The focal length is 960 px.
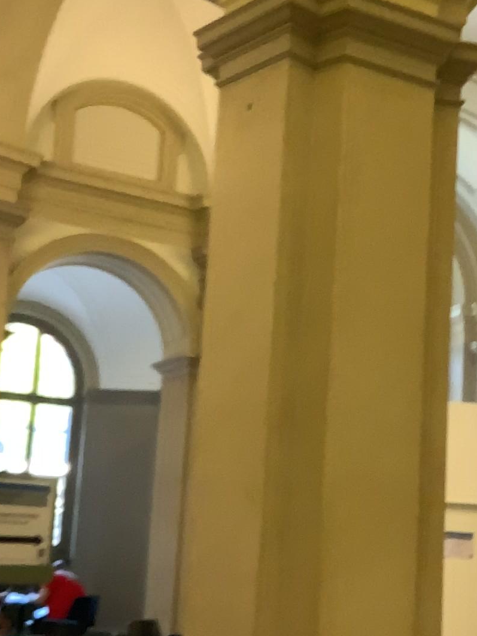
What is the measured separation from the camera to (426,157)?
16.4 feet

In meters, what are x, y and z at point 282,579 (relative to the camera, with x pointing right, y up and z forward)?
(0.21, -1.21, 4.40)

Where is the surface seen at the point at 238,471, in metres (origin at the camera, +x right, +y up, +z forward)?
(0.00, -0.72, 4.52)

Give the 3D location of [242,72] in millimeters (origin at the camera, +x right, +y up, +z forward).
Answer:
(23, 1225, 4908)

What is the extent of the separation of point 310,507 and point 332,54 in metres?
2.22

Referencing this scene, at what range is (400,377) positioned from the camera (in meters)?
4.77

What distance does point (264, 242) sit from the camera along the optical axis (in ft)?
15.3

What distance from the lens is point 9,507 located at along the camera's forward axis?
3358mm

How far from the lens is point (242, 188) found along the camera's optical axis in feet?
15.9

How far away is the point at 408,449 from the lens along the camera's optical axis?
476 centimetres

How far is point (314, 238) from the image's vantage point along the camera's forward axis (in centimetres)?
467

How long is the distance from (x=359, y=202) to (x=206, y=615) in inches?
83.3

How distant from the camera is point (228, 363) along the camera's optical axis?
15.4ft

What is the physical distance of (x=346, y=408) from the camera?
14.9ft
